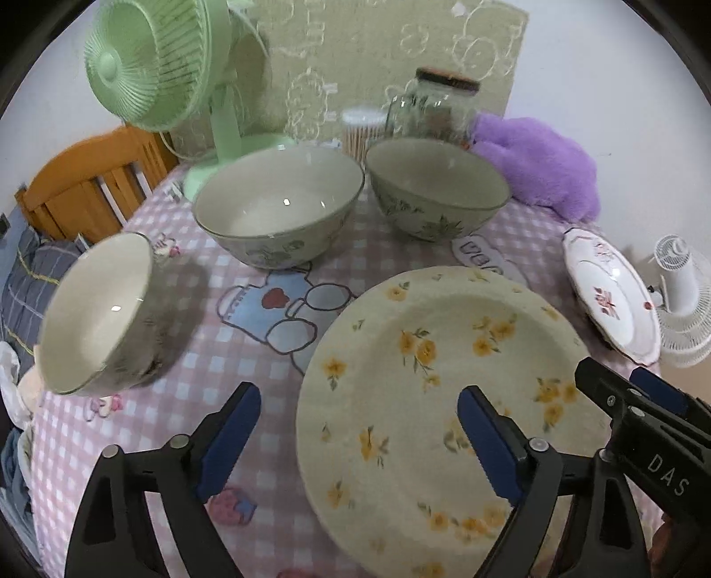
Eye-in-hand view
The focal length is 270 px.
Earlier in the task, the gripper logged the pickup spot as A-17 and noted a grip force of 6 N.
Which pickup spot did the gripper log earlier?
The gripper logged the pickup spot as A-17.

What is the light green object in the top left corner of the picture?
Fan

From where this photo was taken, how far away is the large bowl seen at (275, 208) (inches)? Roughly is fine. Spell it out.
eight inches

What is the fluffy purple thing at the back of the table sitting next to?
The fluffy purple thing is next to a glass jar with a dark lid.

Is pixel (525, 319) further away from the camera than pixel (344, 78)?
no

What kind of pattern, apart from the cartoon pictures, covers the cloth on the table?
Purple and white checks

